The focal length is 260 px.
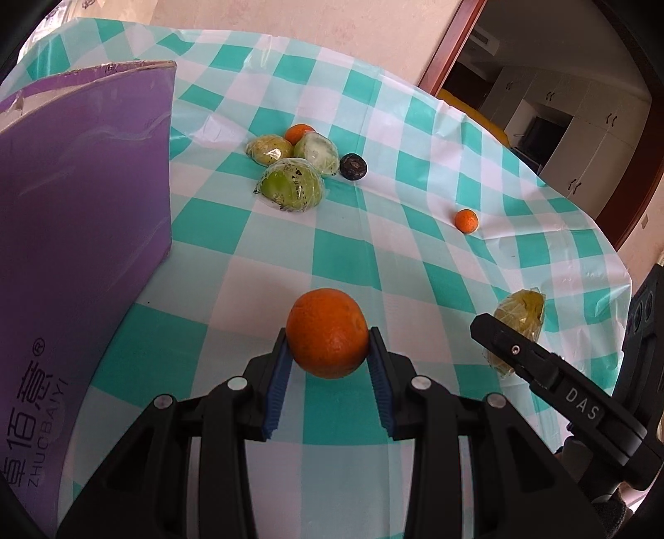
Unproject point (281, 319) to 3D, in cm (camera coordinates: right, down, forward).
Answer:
(-2.9, 2.8, 14.8)

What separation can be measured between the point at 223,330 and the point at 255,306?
1.02 inches

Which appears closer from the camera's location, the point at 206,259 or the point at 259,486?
the point at 259,486

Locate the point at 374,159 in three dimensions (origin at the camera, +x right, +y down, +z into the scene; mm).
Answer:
(66, -170, 354)

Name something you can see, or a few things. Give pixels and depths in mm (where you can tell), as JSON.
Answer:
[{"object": "dark round fruit", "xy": [353, 166], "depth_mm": 313}, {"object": "purple cardboard box", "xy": [79, 231]}, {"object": "lone small orange", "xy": [466, 220], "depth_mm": 338}]

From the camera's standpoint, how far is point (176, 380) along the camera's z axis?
0.10 meters

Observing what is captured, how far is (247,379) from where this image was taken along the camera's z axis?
7.8cm

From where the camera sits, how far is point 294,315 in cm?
10.4

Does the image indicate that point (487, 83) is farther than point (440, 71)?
Yes

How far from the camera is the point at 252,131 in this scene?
1.008 feet

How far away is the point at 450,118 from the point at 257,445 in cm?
51.6

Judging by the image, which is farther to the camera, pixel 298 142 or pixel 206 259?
pixel 298 142

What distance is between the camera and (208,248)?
16.4 centimetres

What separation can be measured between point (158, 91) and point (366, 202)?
251mm

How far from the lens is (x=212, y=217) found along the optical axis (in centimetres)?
18.4

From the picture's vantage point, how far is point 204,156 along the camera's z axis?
0.804ft

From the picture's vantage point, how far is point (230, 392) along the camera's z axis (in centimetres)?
6.8

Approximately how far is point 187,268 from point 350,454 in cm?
14.4
